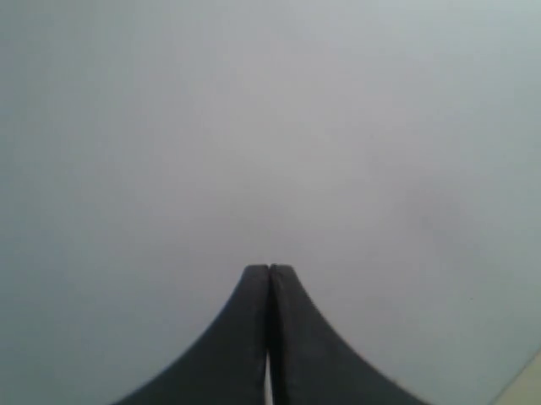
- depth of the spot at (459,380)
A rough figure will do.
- 79cm
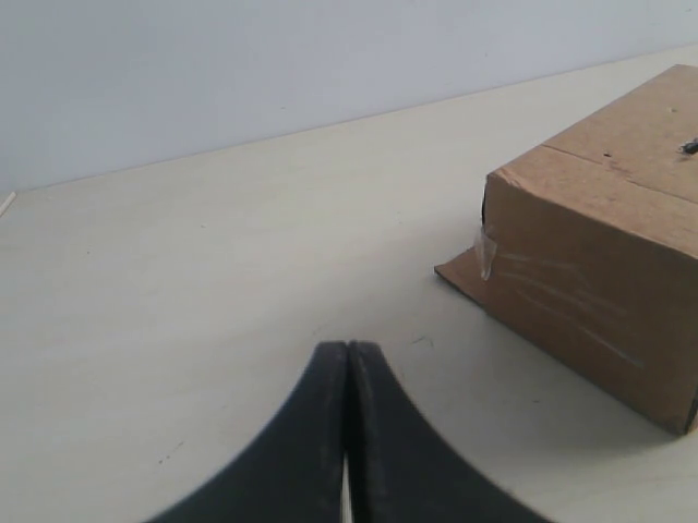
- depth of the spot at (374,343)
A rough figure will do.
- 36cm
